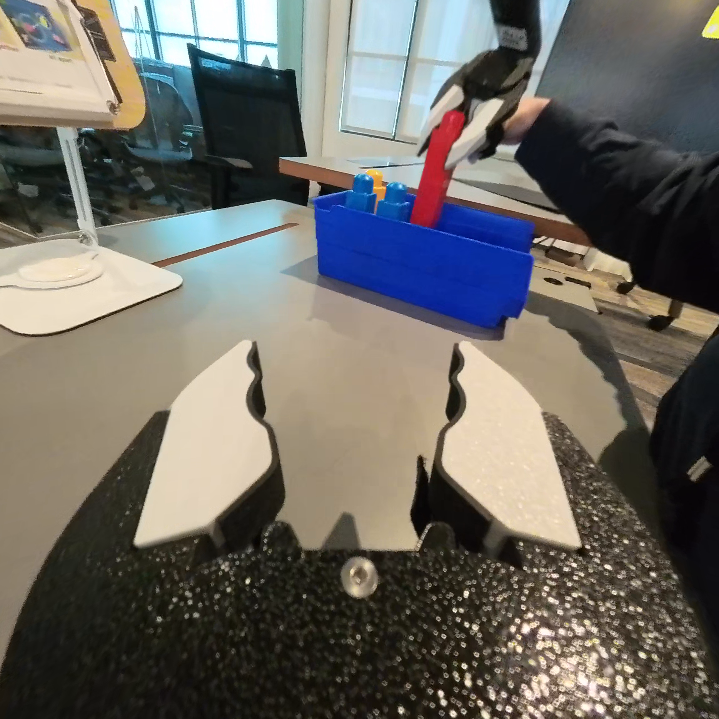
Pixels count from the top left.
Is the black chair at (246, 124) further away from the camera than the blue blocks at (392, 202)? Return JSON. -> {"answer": true}
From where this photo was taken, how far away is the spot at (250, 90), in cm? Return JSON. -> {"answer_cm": 124.7}
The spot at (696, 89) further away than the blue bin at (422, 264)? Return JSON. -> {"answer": true}
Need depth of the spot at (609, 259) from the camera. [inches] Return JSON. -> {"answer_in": 124.5}
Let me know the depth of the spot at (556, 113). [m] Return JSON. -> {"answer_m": 0.402}
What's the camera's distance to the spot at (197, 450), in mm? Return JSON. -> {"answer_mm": 75}
